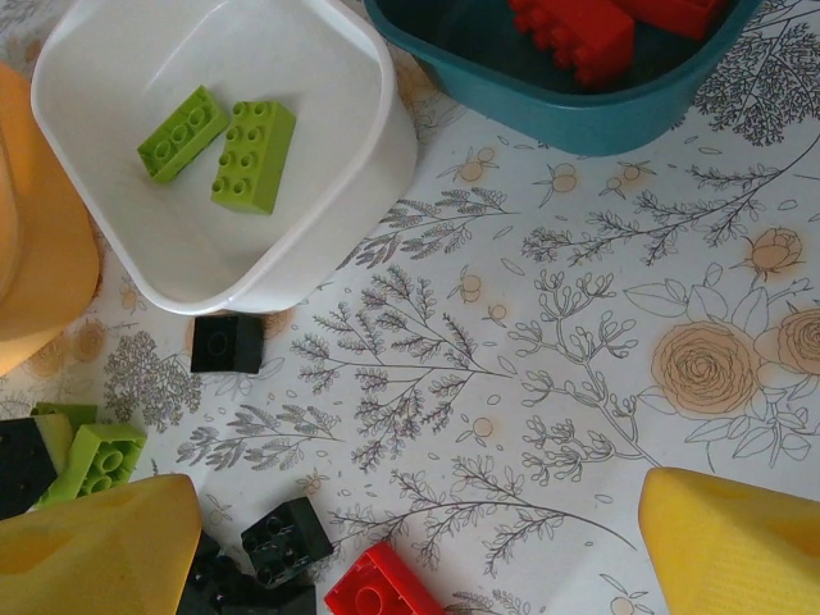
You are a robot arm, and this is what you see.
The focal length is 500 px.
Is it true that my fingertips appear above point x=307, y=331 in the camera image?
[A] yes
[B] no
B

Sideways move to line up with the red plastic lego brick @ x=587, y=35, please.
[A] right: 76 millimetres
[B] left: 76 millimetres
A

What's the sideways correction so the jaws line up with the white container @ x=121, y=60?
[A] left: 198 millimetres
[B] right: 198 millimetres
A

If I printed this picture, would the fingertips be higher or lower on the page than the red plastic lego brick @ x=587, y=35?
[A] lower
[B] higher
A

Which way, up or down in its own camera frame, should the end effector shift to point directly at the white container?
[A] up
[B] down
A

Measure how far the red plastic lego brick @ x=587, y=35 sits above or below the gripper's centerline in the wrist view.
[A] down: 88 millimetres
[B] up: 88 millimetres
B

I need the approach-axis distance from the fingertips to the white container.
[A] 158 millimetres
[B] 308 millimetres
B

